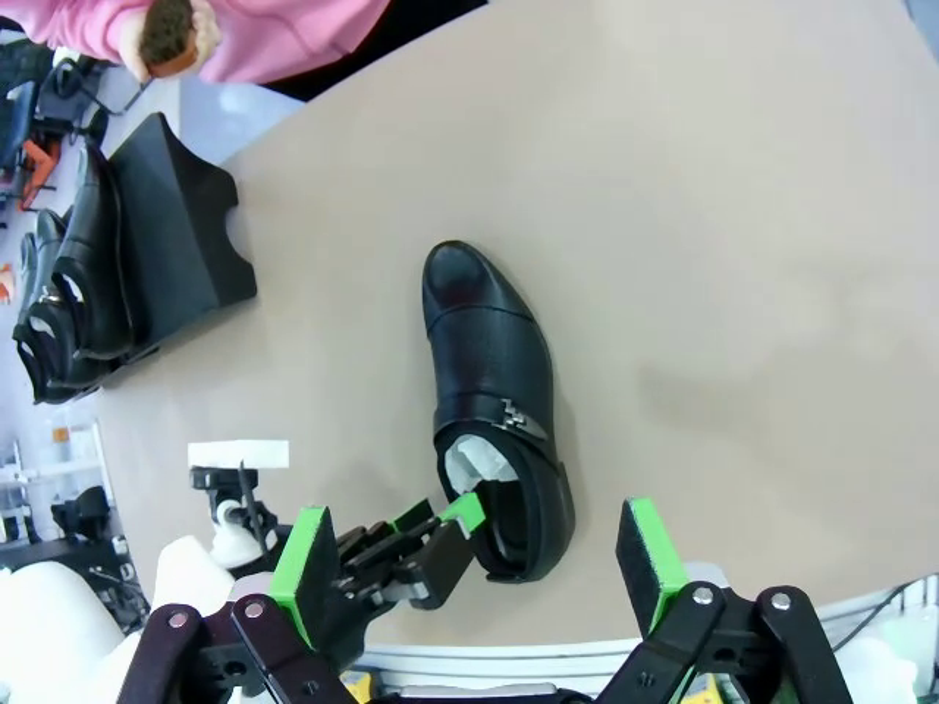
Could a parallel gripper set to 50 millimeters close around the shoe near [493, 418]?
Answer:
no
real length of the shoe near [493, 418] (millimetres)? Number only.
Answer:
266
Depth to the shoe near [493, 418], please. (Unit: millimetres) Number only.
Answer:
361
